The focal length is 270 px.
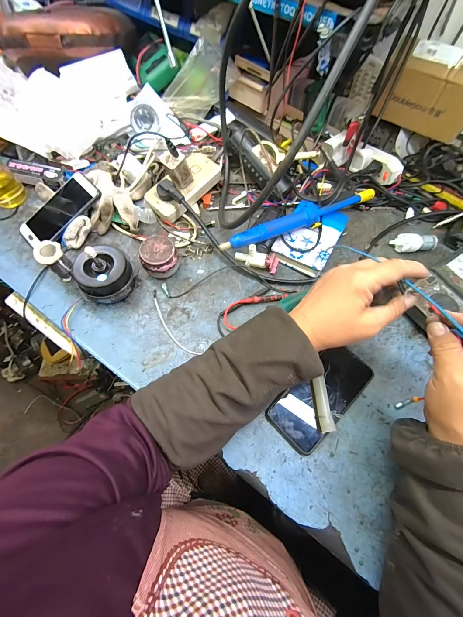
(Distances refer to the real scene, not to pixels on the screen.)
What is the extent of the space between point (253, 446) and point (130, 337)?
0.244m

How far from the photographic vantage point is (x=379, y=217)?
0.565 metres

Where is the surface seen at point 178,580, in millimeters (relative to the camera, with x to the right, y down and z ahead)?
(-39, 201, 199)

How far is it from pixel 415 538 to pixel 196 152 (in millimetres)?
653

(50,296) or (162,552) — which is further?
(50,296)

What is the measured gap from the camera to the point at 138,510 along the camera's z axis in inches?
8.78

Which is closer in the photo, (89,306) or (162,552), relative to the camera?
(162,552)

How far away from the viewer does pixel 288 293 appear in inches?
18.20

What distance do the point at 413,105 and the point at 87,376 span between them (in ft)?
4.101

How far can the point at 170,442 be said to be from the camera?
0.290m

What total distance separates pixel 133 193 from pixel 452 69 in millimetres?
595

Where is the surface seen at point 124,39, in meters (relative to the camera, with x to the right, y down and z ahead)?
(-0.236, -0.593, 0.595)

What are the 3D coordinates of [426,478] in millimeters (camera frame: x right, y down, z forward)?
(194, 169, 268)

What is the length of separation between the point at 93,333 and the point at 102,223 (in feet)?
0.700

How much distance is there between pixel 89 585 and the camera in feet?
0.523

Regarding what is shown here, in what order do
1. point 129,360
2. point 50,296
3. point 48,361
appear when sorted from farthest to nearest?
1. point 48,361
2. point 50,296
3. point 129,360

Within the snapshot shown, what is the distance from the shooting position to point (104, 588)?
0.163 metres

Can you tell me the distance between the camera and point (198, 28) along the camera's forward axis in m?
0.542

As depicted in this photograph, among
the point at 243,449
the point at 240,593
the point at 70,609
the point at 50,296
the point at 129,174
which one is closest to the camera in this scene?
the point at 70,609

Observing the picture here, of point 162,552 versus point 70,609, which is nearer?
point 70,609

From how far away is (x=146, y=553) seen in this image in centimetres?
20.1

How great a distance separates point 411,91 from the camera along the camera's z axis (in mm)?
509

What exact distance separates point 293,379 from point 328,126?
1.949 ft
